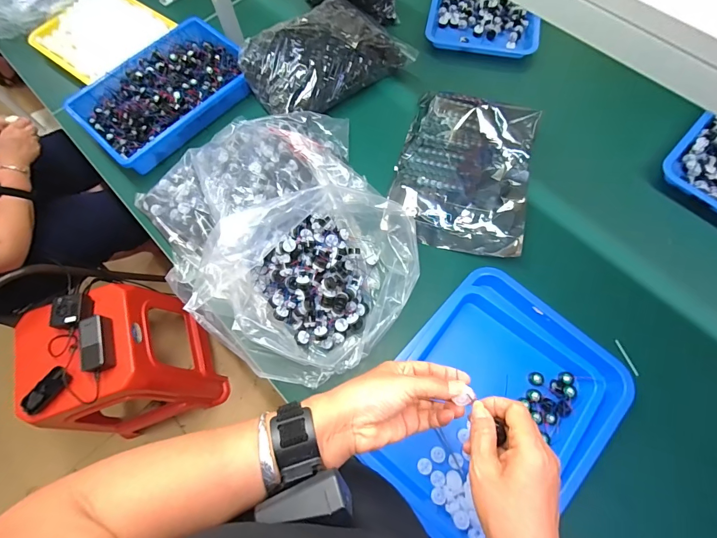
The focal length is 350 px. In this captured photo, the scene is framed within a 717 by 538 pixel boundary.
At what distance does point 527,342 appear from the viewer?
606 mm

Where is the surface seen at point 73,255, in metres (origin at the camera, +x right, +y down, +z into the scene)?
(-0.816, -0.040, 0.995)

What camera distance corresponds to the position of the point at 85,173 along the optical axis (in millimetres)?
979

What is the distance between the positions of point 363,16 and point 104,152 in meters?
0.65

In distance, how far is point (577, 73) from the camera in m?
0.78

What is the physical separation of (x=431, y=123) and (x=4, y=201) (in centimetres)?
101.4

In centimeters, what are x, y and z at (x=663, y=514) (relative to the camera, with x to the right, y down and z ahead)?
(45.0, 36.2, 54.1)

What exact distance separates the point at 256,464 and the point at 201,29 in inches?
38.09

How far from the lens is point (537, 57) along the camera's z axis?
32.23 inches

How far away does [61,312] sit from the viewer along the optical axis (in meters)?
0.89

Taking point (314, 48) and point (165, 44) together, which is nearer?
point (314, 48)

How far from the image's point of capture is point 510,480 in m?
0.28

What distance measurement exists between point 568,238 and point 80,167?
1.24 meters

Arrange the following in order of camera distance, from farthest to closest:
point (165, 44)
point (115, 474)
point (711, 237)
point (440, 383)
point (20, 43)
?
point (20, 43) → point (165, 44) → point (711, 237) → point (440, 383) → point (115, 474)

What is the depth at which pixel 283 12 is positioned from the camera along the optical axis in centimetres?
103.5

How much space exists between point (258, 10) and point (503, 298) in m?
1.03

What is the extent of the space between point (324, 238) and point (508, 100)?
0.63m

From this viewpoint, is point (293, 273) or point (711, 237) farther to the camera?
point (711, 237)

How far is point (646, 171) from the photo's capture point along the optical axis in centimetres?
73.9

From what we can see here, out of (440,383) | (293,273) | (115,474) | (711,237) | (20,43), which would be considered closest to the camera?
(115,474)

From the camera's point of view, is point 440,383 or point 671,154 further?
point 671,154

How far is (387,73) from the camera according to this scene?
81.3cm

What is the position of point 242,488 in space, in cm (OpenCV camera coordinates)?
(-9.0, 16.9, 27.6)
